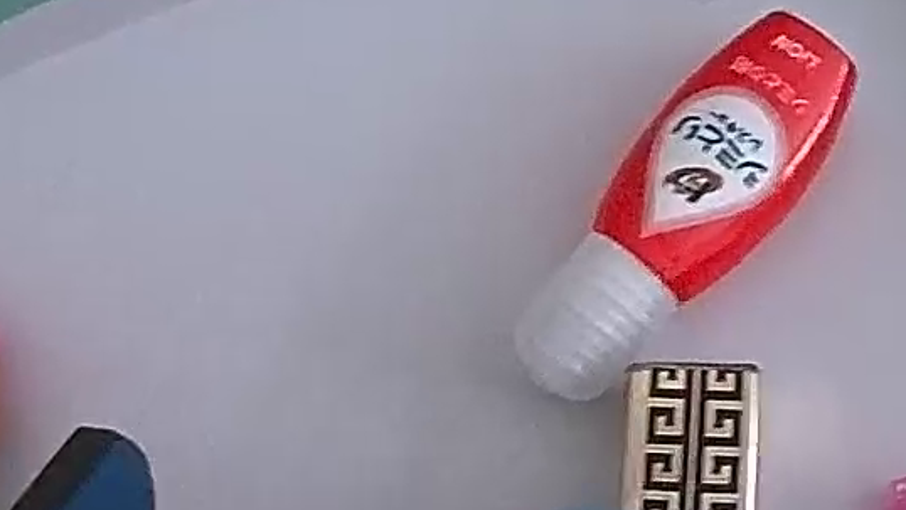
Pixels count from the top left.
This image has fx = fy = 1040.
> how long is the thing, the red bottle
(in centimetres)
Probably 7.6 cm.
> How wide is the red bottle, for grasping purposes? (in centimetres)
2.5 cm wide.
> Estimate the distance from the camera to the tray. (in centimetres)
19.8 cm or so.
